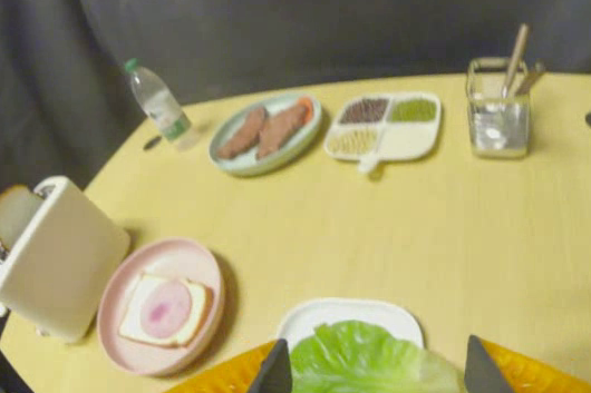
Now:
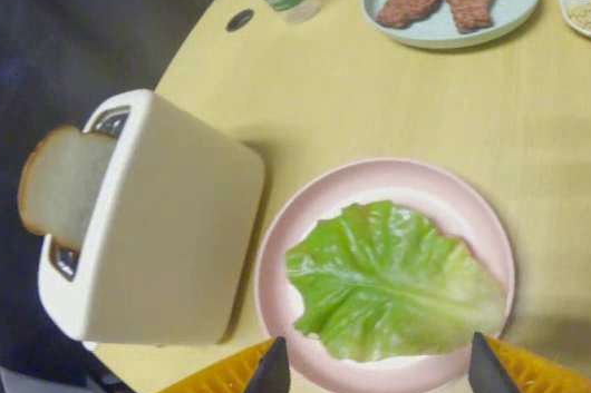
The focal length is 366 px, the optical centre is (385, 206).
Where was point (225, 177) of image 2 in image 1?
[104, 240]
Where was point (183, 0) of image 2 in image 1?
[123, 114]
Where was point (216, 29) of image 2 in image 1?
[137, 148]
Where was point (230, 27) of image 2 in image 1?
[145, 147]
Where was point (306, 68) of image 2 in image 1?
[172, 183]
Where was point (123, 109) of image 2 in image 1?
[53, 186]
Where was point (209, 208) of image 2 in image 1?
[85, 256]
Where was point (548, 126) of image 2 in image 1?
[281, 223]
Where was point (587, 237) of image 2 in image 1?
[279, 295]
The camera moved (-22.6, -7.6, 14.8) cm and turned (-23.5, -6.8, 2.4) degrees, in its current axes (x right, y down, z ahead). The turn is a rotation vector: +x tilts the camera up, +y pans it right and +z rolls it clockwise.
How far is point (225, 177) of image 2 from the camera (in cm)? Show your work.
Same point in image 1: (104, 240)
Lens distortion: too large to triangulate
Depth by eye ≈ 30.8 cm
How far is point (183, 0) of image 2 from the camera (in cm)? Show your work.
Same point in image 1: (123, 114)
Lens distortion: too large to triangulate
Depth by eye ≈ 60.5 cm
